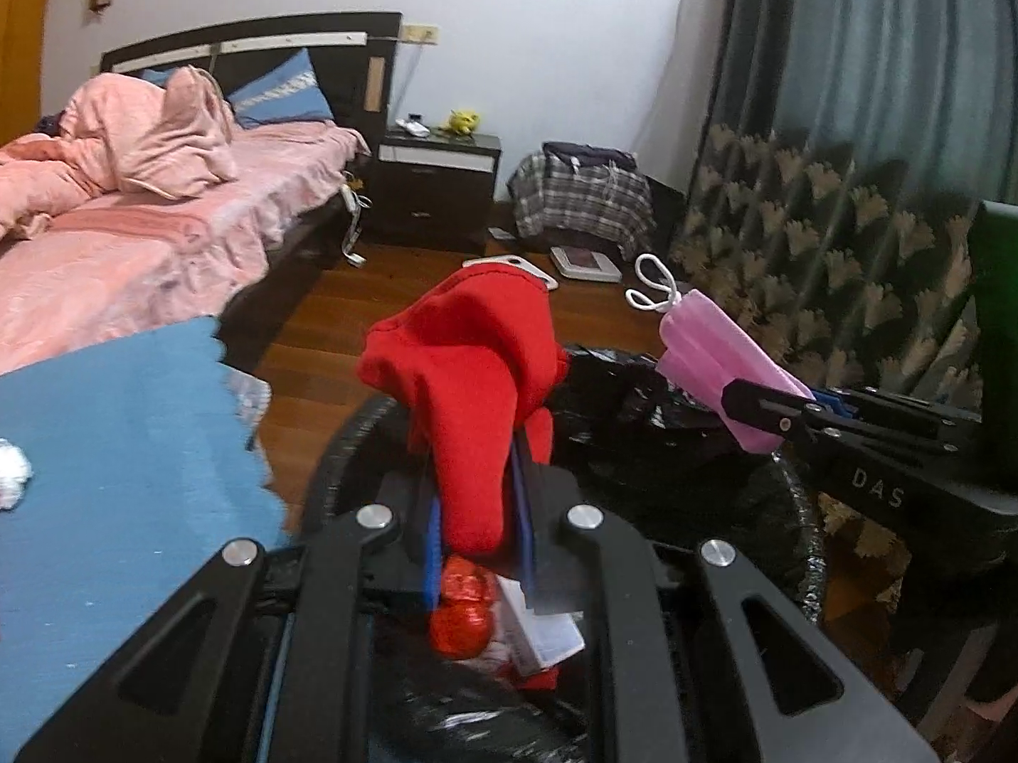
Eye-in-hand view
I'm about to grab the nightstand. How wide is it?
~0.53 metres
